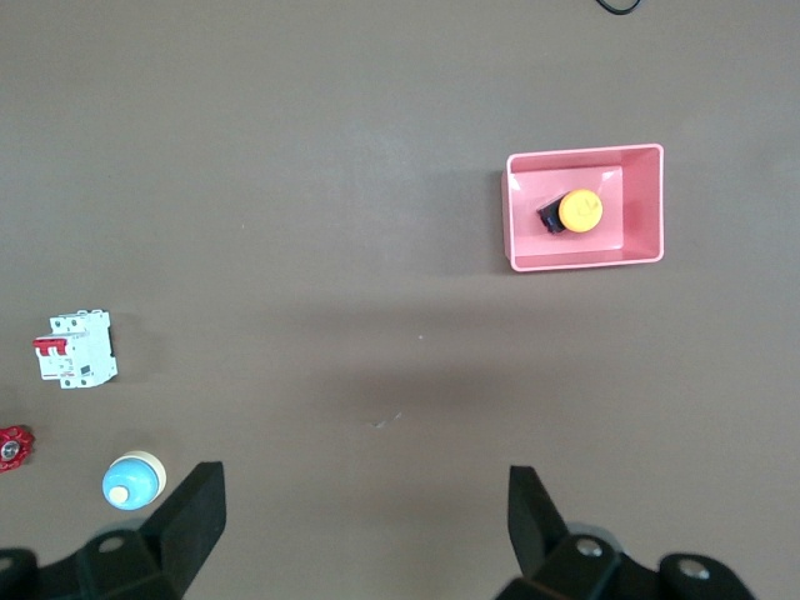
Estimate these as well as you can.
With respect to the gripper tips, the lateral displacement of the yellow cap @ [581, 206] is 6.9 in to the right.
For the arm to point straight at the yellow cap @ [581, 206], its up/down shift in the gripper's own frame is 4.5 in up.
The remaining forward travel before the fingers are even with the yellow cap @ [581, 206] is 11.3 in.
